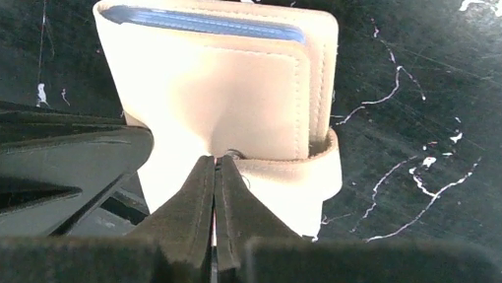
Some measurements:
the card holder at column 223, row 65 offset from gripper (L/R)	right 0.3 centimeters
forward reach from fingertips to the card holder at column 223, row 65	1.9 centimeters
